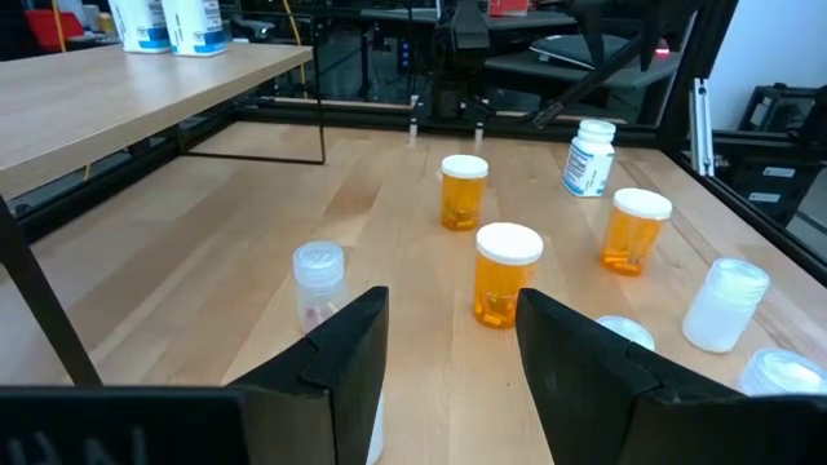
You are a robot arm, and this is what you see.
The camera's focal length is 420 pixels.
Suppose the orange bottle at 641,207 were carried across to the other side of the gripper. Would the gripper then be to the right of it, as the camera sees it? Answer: yes
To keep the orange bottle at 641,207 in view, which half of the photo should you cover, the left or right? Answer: left
